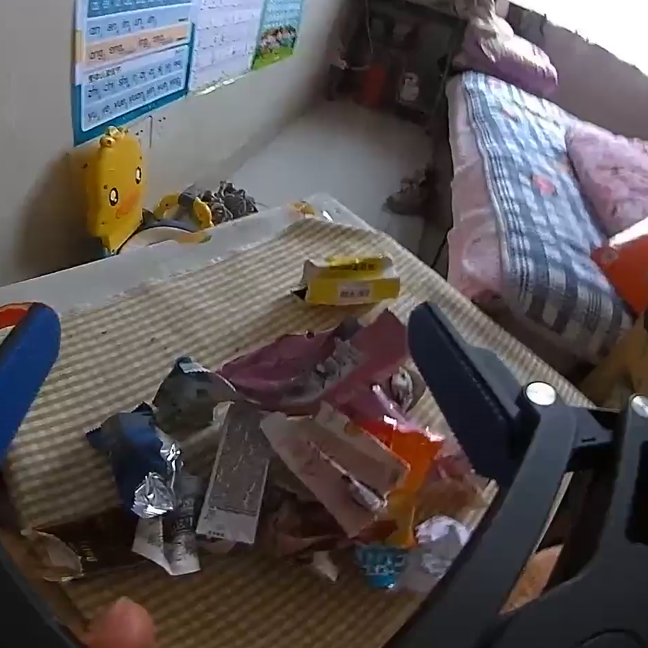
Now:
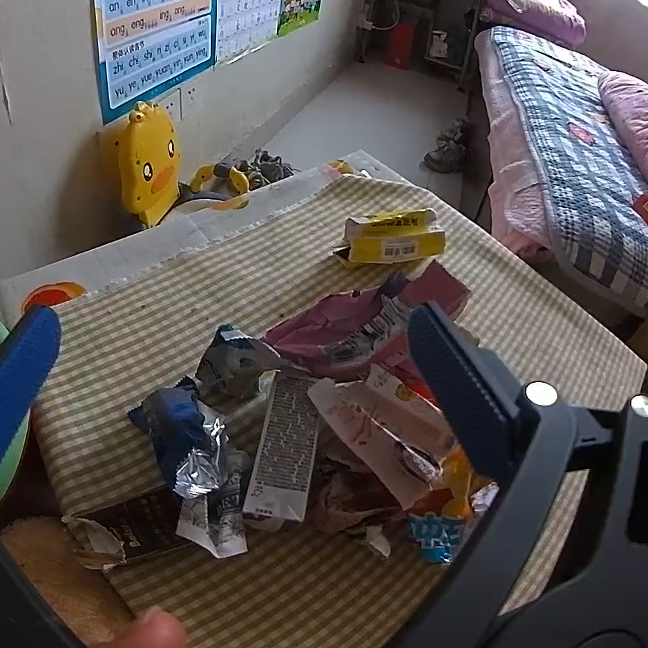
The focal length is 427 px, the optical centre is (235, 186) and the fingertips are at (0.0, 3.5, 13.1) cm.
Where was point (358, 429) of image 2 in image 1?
[307, 461]
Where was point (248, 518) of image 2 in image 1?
[200, 539]
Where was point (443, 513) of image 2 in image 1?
[388, 542]
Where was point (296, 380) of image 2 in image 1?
[249, 413]
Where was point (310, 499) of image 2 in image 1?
[260, 524]
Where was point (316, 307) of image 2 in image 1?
[271, 345]
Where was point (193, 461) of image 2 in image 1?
[149, 483]
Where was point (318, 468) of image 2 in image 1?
[268, 495]
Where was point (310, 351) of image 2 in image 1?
[263, 386]
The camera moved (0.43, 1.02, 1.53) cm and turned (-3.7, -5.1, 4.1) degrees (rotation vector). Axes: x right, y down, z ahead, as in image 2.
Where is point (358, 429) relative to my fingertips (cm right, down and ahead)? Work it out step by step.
Match in image 1: (307, 461)
Lens distortion: too large to triangulate
Estimated depth ≈ 23.3 cm
Right of the camera ≈ 7.9 cm
Down from the camera ≈ 15.6 cm
From the fingertips = (right, down, depth) - fingertips = (7.9, 15.6, 23.3) - (0.0, 3.5, 13.1) = (7.9, 12.1, 10.2) cm
Between the fingers? no
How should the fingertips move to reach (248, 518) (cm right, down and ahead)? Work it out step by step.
Match in image 1: (200, 539)
Lens distortion: too large to triangulate
Estimated depth ≈ 20.3 cm
Right of the camera ≈ 0.8 cm
Down from the camera ≈ 20.4 cm
From the fingertips = (right, down, depth) - fingertips = (0.8, 20.4, 20.3) - (0.0, 3.5, 13.1) = (0.8, 16.9, 7.2) cm
Between the fingers? no
